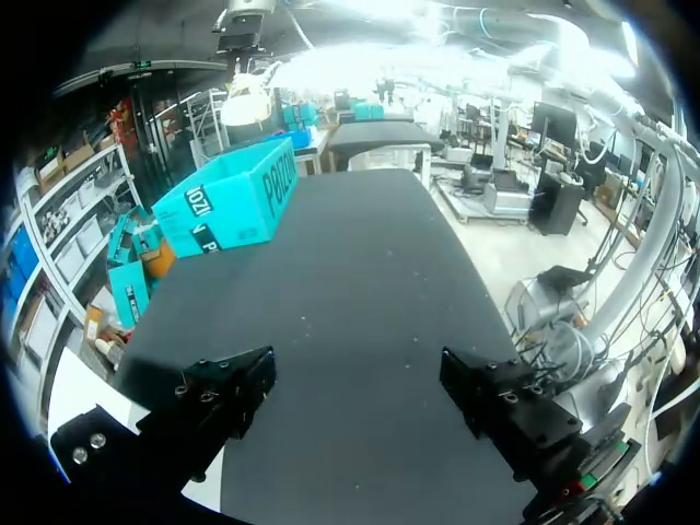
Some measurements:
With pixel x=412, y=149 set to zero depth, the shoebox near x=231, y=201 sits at -82 cm.
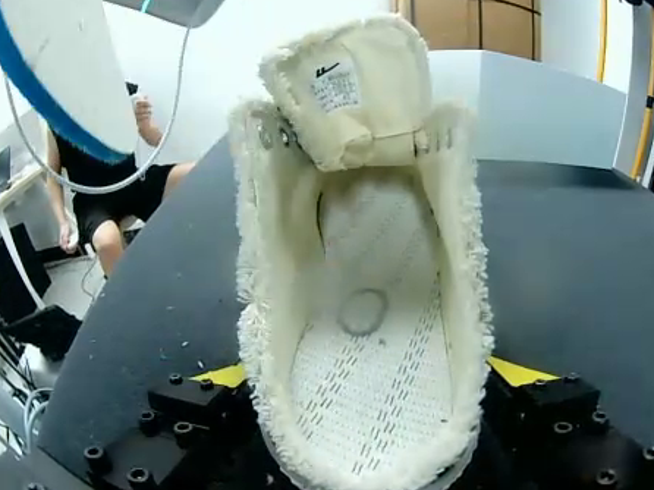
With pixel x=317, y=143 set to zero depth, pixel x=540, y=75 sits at 14 cm.
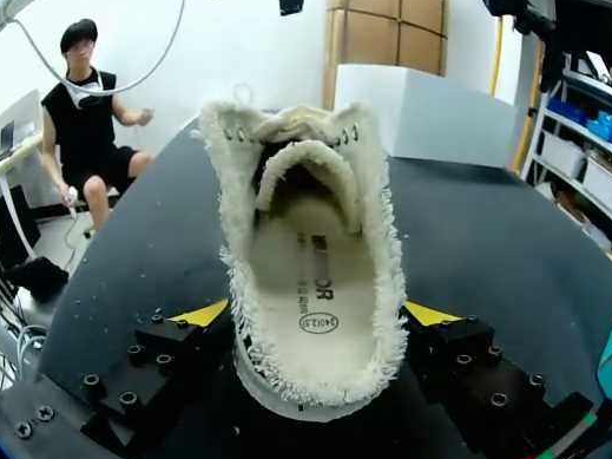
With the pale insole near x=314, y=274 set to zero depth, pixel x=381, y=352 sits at -5 cm.
